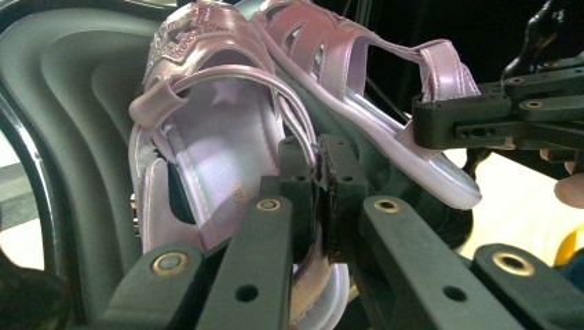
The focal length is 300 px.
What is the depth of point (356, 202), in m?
0.086
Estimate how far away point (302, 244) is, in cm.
8.8
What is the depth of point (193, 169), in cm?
13.0
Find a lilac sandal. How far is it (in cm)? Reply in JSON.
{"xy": [214, 106], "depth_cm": 13.0}
